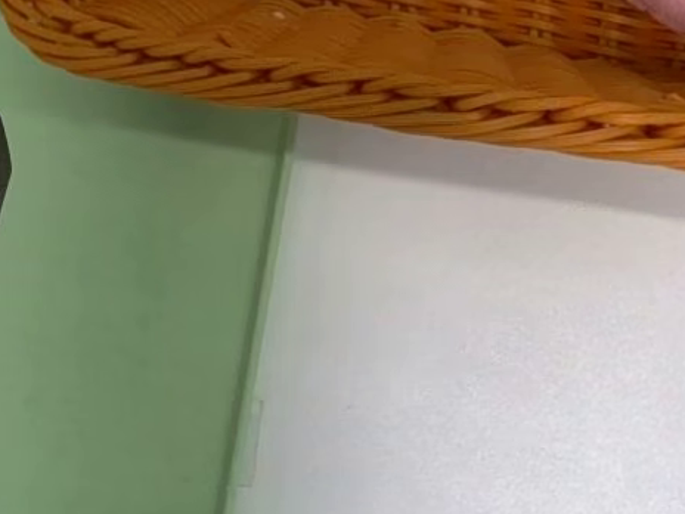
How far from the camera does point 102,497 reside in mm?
338

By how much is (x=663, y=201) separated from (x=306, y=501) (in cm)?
16.0

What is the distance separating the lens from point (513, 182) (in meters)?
0.334

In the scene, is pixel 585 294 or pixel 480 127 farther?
pixel 585 294

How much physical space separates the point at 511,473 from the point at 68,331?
0.161 m

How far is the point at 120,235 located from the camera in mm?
336

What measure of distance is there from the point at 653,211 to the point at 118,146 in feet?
0.612

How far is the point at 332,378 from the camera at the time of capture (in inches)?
13.26

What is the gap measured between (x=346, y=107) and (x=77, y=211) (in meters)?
0.134

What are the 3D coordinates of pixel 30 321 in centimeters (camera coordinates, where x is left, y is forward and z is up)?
(11.1, 33.8, -2.3)

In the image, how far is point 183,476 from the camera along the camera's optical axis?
0.337m

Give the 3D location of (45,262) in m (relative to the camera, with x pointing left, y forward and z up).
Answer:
(0.106, 0.337, -0.002)

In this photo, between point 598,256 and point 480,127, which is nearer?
point 480,127

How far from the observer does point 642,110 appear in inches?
9.63

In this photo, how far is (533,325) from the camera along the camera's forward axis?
334 mm

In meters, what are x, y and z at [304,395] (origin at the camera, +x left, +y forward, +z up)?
(0.014, 0.337, -0.047)

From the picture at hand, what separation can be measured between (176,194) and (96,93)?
4.7 cm

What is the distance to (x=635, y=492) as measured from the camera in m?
0.334

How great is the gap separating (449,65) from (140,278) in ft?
0.446

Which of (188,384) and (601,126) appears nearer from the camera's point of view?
(601,126)

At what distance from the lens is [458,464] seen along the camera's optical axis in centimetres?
33.6
